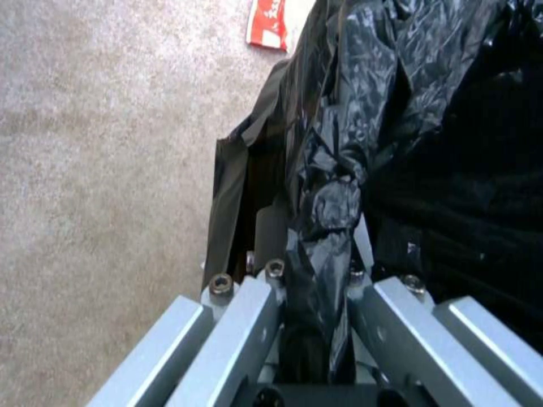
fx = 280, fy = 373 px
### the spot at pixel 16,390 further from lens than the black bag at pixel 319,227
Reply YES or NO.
YES

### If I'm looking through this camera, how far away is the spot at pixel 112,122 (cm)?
40.4 cm

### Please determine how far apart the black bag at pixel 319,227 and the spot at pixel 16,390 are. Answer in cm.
35.6 cm

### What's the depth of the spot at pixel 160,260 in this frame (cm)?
37.7 cm

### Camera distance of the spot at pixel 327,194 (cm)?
9.5 cm

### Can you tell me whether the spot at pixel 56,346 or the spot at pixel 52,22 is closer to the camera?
the spot at pixel 56,346

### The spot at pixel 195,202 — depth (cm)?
42.5 cm

